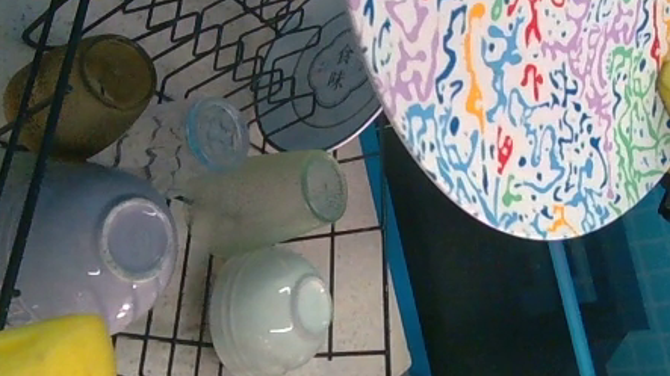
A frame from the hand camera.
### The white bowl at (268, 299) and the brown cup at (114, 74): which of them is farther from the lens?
the white bowl

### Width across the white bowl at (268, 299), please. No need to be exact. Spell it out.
four inches

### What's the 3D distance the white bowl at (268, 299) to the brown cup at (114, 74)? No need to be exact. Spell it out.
eight inches

